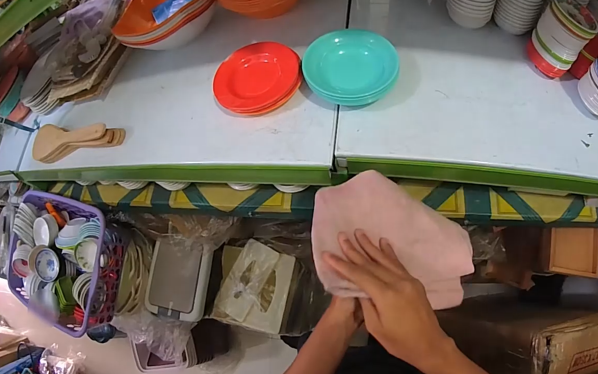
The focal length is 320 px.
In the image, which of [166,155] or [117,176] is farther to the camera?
[117,176]

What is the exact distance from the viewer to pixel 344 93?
0.473 meters

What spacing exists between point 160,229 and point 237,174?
0.490m

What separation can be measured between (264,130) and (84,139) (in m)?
0.375

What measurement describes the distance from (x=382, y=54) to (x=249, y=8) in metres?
0.280

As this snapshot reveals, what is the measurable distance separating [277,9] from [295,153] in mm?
307

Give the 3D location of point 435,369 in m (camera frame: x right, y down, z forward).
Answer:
(0.143, 0.196, 0.279)

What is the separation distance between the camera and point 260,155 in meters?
0.475

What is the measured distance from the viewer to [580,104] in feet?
1.313

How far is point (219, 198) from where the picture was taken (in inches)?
23.97

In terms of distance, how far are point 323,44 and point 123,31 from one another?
0.425m

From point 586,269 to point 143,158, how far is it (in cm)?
103.9

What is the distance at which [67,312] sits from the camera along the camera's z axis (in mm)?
647

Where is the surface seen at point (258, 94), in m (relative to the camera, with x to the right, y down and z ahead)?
(-0.066, -0.146, 0.491)

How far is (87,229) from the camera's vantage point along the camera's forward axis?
0.658 meters

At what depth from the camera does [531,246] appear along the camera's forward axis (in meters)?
0.702

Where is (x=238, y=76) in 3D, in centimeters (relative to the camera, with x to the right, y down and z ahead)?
(-10.2, -18.1, 49.6)

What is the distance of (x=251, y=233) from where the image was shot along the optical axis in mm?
862

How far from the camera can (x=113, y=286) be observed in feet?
2.255
